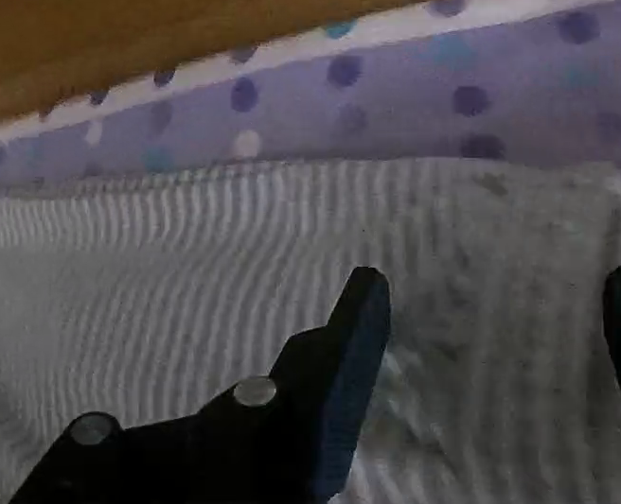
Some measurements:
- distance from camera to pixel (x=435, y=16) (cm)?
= 21.1
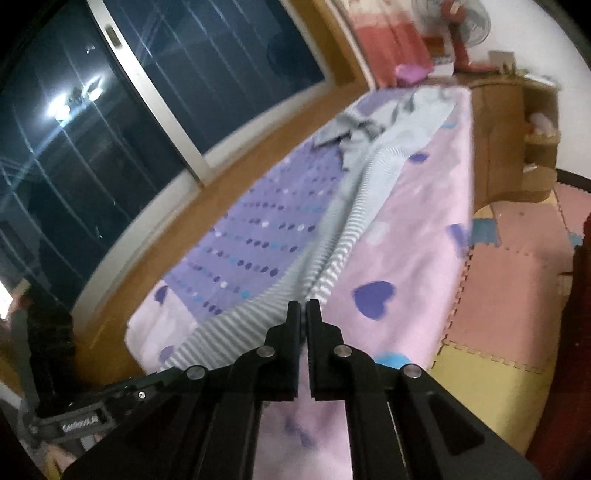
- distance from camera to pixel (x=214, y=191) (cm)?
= 43.7
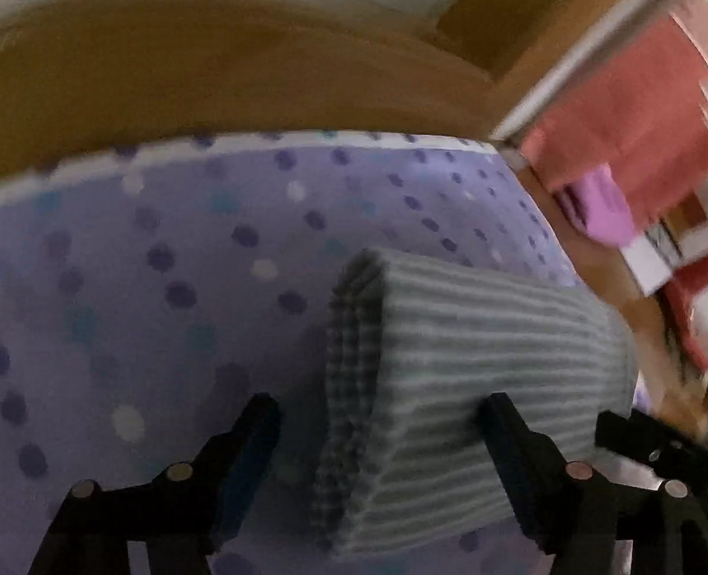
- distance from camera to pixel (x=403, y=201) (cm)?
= 21.5
